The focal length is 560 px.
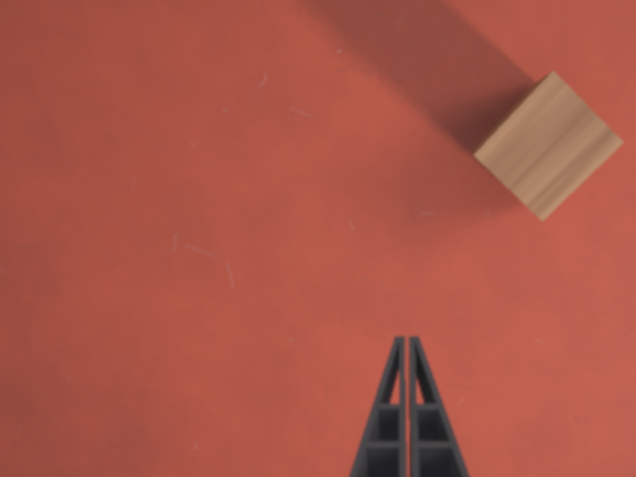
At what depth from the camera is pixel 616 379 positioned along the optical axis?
287mm

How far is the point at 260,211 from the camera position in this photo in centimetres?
32.3

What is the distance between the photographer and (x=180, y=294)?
34.6 cm

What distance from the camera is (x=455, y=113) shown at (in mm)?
285

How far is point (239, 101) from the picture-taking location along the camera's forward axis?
314 millimetres

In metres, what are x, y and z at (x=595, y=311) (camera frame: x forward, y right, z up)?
(0.284, 0.150, -0.039)

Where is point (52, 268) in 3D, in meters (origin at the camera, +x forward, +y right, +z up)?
(0.365, -0.159, -0.020)

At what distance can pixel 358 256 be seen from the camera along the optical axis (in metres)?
0.31

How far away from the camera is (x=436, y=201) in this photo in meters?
0.30

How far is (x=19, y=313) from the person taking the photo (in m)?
0.38
